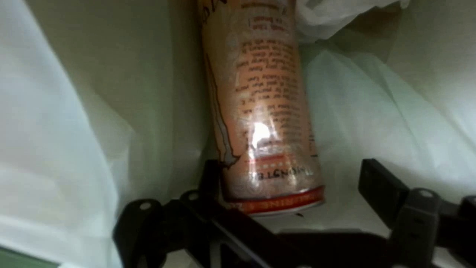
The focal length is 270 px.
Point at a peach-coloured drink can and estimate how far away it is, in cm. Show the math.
Location: (272, 182)
Opposite edges: (212, 109), (305, 97)
Apparent size = sqrt((305 - 212)**2 + (109 - 97)**2) = 94 px
Actual size ~ 4.9 cm
Depth = focal length * actual size / apparent size = 270 * 4.9 / 94 = 14.1 cm
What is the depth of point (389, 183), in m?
0.129
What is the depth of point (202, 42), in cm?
14.6
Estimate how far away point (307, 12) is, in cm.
14.5
